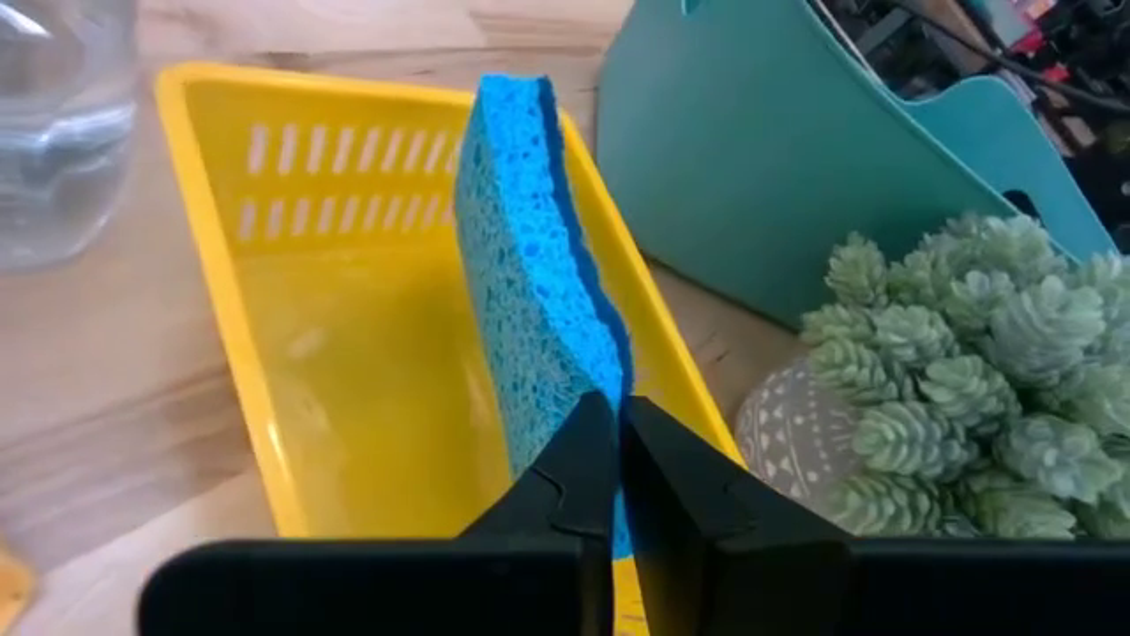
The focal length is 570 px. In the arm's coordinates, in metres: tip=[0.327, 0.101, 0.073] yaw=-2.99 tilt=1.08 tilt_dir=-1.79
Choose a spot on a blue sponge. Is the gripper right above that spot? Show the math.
Blue sponge: at (551, 325)
Where the gripper would land: (456, 521)
Gap right in the picture: about -0.017 m (as if seen from straight overhead; perspective puts the point's pixel right of the landing spot)
Gap up in the picture: about 0.015 m
Picture right, in the arm's axes = (cos(yaw), sin(yaw)) = (cos(-2.99), sin(-2.99)) = (-0.989, -0.151)
Picture up, in the arm's axes = (-sin(yaw), cos(yaw)) = (0.151, -0.989)
Move = gap right * picture right + gap up * picture up = -0.017 * (-0.989, -0.151) + 0.015 * (0.151, -0.989) = (0.019, -0.012) m
Target = tip + move = (0.327, 0.101) + (0.019, -0.012) = (0.346, 0.089) m
Distance to move = sqrt(0.019^2 + (-0.012)^2) = 0.022 m
Lined up (within 0.02 m)? 0.022 >= 0.02, so no
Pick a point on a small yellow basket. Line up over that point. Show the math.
Small yellow basket: at (315, 158)
Where the gripper would land: (456, 521)
Gap right in the picture: about -0.066 m
Gap up in the picture: about 0.074 m
Picture right, in the arm's axes = (cos(yaw), sin(yaw)) = (cos(-2.99), sin(-2.99)) = (-0.989, -0.151)
Picture up, in the arm's axes = (-sin(yaw), cos(yaw)) = (0.151, -0.989)
Move = gap right * picture right + gap up * picture up = -0.066 * (-0.989, -0.151) + 0.074 * (0.151, -0.989) = (0.076, -0.063) m
Target = tip + move = (0.327, 0.101) + (0.076, -0.063) = (0.403, 0.038) m
Distance to move = sqrt(0.076^2 + (-0.063)^2) = 0.099 m
Lined up already (within 0.02 m)? 0.099 >= 0.02, so no
